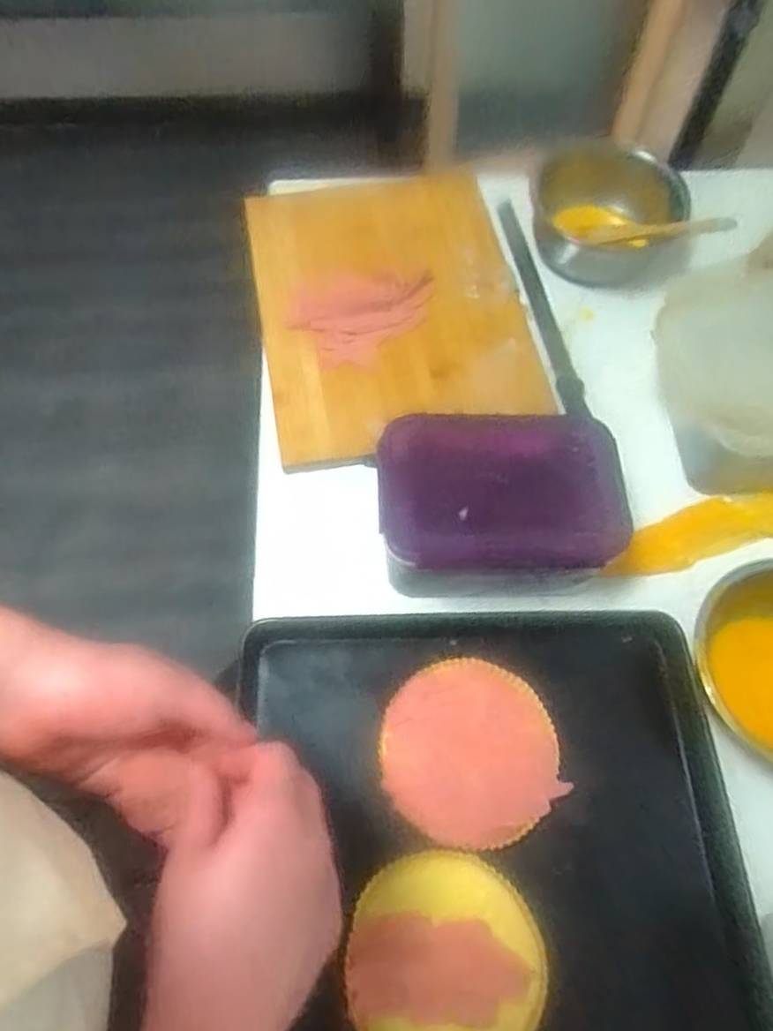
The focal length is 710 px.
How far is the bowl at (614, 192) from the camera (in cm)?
86.6
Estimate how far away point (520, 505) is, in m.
0.62
